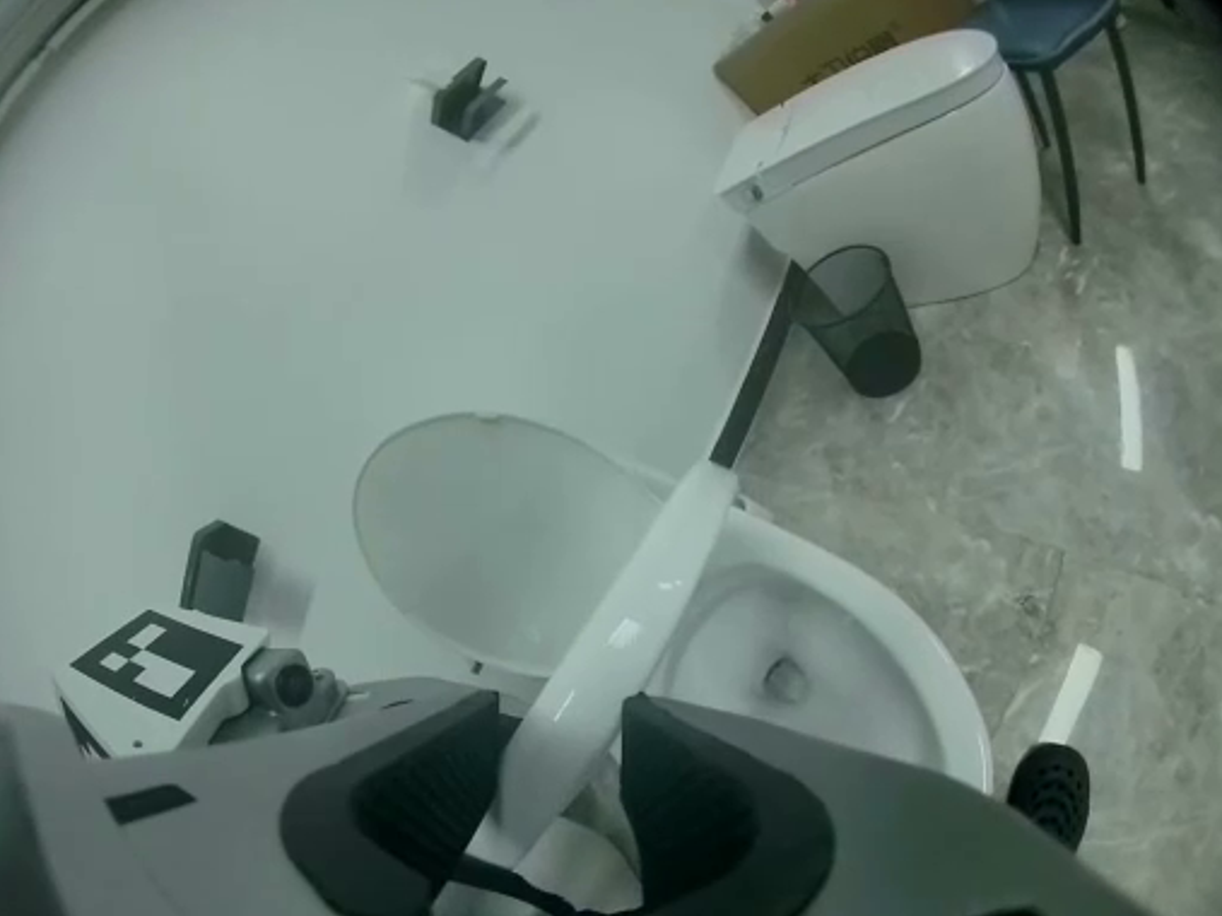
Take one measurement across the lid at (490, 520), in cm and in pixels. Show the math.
Physical size ≈ 33.1 cm
Opposite edges: (422, 623), (551, 430)
Size in the image = √((551 − 422)² + (623 − 430)²) = 232 px
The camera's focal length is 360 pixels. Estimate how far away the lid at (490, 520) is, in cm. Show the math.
Depth = focal length × physical size / size in the image = 360 × 33.1 / 232 = 51.4 cm
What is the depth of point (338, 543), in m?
0.690
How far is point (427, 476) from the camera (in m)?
0.473
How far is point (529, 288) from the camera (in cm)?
70.4
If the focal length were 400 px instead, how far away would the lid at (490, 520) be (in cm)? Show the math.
Depth = focal length × physical size / size in the image = 400 × 33.1 / 232 = 57.1 cm
